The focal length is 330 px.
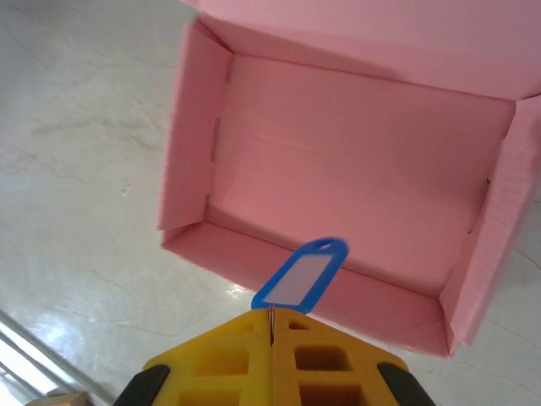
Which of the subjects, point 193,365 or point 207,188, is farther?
point 207,188

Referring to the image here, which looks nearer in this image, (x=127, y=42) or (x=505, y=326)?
(x=505, y=326)

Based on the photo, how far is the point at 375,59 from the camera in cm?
14.4

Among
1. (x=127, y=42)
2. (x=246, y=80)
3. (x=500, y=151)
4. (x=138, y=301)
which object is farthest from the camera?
(x=138, y=301)

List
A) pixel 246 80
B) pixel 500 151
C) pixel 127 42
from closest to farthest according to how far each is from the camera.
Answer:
pixel 500 151
pixel 246 80
pixel 127 42

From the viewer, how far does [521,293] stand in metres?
0.155

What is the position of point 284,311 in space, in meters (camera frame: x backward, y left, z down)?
(-0.088, -0.005, 0.028)

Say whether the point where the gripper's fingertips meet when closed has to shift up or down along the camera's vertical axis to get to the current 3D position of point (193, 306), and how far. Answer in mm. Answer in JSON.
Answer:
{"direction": "down", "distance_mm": 33}

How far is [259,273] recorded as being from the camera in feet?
0.550

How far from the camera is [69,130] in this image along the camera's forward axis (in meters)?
0.237

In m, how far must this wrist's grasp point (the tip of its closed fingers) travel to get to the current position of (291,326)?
0.013

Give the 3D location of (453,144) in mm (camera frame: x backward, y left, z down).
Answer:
(-156, -88, -28)

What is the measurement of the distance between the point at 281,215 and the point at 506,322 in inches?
4.84

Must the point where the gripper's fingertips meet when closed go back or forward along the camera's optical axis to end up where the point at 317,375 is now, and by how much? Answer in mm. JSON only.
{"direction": "back", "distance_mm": 33}

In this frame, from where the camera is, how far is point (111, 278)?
0.244m

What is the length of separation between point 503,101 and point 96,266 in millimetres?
270

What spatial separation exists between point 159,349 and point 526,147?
24.6 cm

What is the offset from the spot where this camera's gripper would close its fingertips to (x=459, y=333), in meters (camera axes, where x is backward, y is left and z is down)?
(-0.039, -0.076, 0.017)

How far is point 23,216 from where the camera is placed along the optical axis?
26.7 cm

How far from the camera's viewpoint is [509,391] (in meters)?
0.163

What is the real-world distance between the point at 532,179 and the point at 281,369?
11.4 centimetres

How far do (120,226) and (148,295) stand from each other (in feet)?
0.173

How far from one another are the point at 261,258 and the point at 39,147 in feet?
0.648

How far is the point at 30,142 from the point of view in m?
0.252

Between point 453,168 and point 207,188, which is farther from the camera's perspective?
point 207,188

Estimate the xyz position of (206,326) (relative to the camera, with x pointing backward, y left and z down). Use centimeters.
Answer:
(-22.0, 4.0, 8.2)

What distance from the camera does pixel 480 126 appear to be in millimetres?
151
